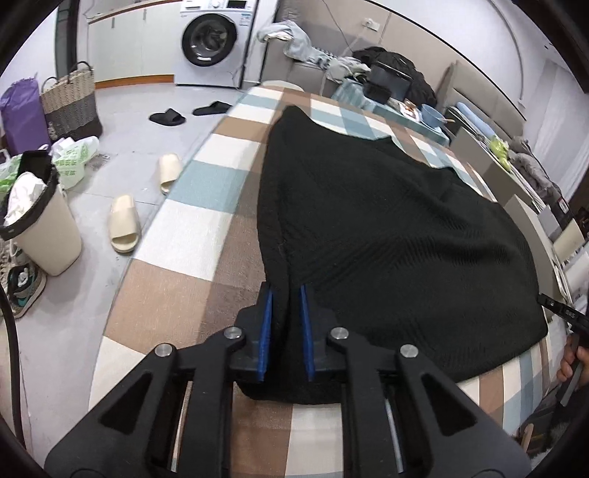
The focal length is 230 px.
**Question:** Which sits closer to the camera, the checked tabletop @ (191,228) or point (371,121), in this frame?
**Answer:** the checked tabletop @ (191,228)

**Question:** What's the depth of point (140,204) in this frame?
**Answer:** 826 millimetres

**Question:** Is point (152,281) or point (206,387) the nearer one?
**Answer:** point (206,387)

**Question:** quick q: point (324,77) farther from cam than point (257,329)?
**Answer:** yep

